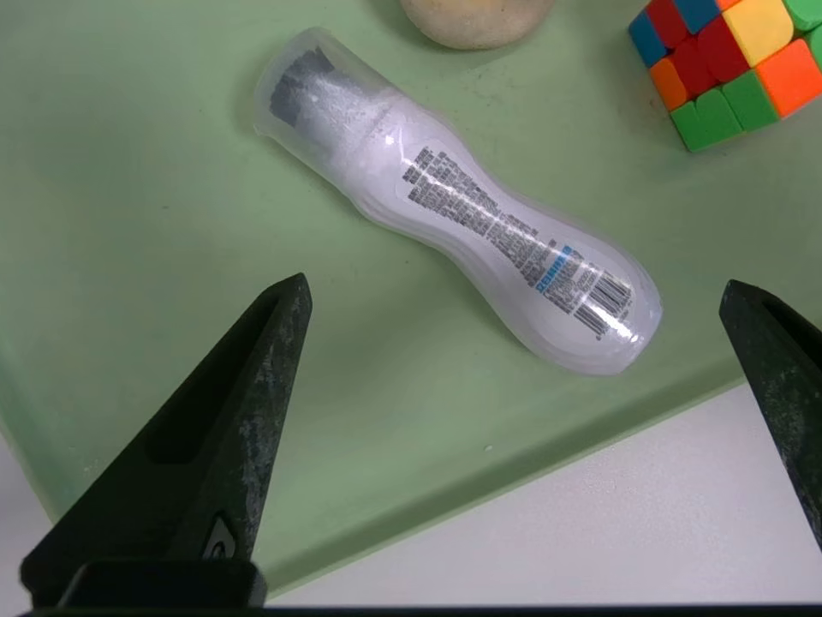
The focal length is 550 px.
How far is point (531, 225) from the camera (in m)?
0.180
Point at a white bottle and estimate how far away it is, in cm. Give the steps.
Position in the image: (569, 292)
Opposite edges: (265, 70), (642, 348)
Size in pixels = sqrt((642 - 265)^2 + (348 - 70)^2) = 468 px
True size ≈ 15.2 cm
Distance from the camera = focal length * true size / size in pixels = 550 * 15.2 / 468 = 17.9 cm
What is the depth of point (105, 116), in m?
0.201
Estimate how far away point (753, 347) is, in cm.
10.9
